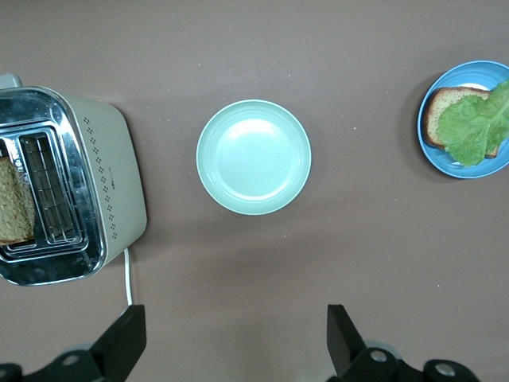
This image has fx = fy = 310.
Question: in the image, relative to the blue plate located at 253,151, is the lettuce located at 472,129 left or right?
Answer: right

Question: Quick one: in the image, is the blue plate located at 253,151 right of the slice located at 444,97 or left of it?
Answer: left

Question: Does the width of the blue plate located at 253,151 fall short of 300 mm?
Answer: yes

